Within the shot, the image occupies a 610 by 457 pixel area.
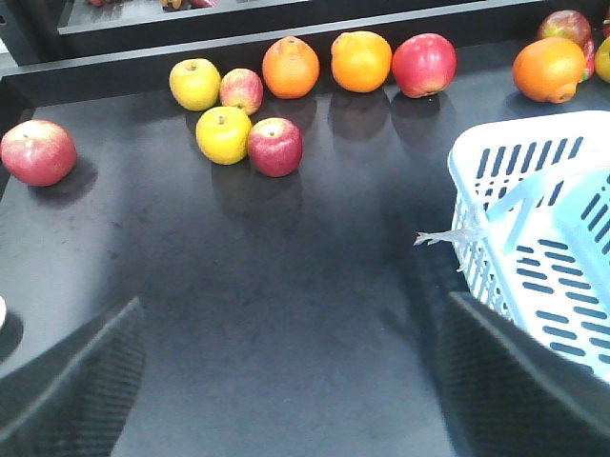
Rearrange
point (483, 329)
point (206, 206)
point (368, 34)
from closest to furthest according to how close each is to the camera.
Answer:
point (483, 329), point (206, 206), point (368, 34)

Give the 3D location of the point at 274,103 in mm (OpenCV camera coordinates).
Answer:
(-29, -167, 759)

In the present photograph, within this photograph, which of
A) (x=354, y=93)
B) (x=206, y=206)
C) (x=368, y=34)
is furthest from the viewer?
(x=354, y=93)

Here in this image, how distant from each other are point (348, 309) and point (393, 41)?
0.475 m

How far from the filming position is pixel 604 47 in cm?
68.9

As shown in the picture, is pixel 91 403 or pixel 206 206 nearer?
pixel 91 403

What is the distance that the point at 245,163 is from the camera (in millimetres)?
675

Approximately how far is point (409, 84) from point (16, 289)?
58.4cm

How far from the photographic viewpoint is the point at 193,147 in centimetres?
70.8

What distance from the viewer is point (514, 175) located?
0.521 metres

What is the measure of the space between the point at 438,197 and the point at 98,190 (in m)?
0.460

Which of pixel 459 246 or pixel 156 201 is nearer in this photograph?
pixel 459 246

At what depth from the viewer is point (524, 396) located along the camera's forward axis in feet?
0.278

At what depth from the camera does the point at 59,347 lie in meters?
0.098

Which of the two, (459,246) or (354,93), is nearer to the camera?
(459,246)

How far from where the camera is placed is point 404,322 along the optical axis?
505 mm

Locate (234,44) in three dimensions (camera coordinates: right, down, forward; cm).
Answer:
(-9.1, -25.9, 75.5)

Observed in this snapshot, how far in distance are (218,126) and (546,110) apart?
46.8 centimetres

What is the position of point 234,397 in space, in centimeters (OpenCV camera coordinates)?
(-5.6, 18.7, 46.9)

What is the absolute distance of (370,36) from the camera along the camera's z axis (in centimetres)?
70.4

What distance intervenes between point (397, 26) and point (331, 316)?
491mm

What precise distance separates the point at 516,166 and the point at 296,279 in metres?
0.269

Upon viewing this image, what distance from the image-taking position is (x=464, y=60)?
0.787 metres
